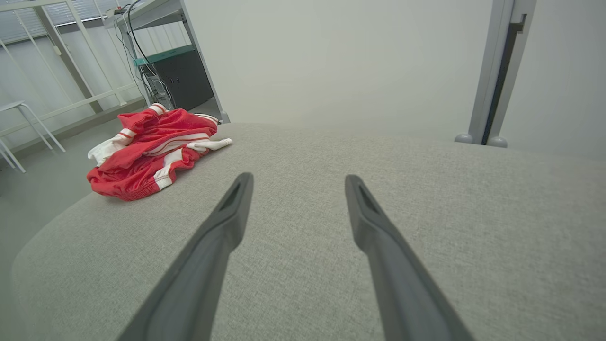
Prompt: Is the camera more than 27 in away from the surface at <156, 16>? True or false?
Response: True.

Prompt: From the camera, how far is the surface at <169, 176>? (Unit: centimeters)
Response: ~36.1 cm.

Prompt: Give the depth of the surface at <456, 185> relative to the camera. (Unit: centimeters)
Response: ~25.5 cm.

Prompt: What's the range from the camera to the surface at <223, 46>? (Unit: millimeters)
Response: ~884 mm.

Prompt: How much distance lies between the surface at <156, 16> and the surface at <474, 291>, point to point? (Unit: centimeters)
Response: ~162.2 cm.

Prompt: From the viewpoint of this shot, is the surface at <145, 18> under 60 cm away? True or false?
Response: False.

